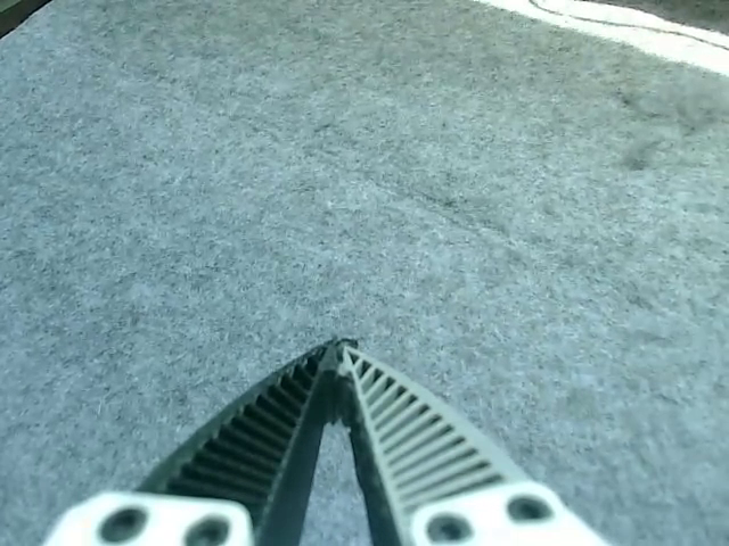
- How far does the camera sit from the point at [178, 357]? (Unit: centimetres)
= 22.3
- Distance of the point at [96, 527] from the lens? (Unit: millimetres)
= 70
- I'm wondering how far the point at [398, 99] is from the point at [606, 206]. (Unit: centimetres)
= 12.8
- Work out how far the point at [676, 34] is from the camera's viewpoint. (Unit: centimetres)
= 30.4
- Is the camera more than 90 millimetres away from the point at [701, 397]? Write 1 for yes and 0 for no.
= 1
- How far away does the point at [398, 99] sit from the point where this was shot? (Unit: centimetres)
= 29.7
